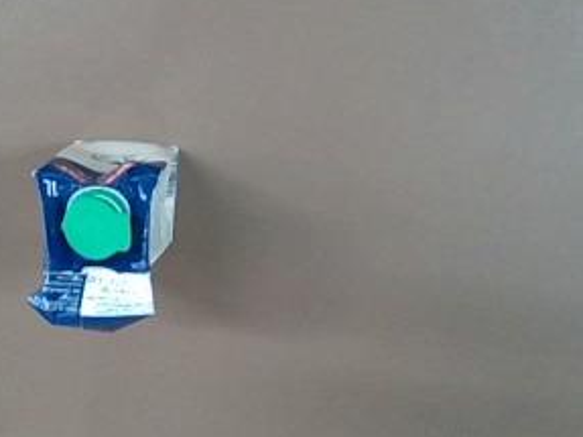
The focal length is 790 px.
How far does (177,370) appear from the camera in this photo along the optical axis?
23.06 inches

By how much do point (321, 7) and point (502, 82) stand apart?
138 mm

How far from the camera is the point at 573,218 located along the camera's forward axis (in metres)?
0.595

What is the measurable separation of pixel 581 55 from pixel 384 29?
139 millimetres

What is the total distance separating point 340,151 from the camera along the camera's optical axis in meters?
0.569

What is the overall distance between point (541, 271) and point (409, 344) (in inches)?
4.28

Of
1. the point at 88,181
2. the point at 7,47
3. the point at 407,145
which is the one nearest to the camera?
the point at 88,181

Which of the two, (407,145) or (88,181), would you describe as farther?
(407,145)

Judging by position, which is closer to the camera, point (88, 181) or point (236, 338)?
point (88, 181)

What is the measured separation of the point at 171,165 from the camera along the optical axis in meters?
0.504

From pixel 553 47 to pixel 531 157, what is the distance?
0.256ft

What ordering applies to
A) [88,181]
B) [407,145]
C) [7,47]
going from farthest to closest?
[407,145] → [7,47] → [88,181]

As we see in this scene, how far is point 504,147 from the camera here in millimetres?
581

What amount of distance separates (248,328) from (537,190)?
0.230m

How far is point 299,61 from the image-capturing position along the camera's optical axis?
1.818 ft

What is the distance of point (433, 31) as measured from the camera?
22.07 inches

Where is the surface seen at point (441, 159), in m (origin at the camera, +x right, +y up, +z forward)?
(0.105, 0.043, 0.578)

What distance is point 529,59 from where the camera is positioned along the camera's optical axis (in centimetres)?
57.1

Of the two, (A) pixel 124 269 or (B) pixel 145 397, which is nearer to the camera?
(A) pixel 124 269

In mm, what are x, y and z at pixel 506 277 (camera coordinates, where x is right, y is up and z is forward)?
(154, -42, 598)

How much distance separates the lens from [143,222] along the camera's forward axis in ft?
1.231

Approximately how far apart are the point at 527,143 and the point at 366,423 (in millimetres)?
236

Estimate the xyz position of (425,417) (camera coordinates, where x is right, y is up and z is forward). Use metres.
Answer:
(0.098, -0.148, 0.612)
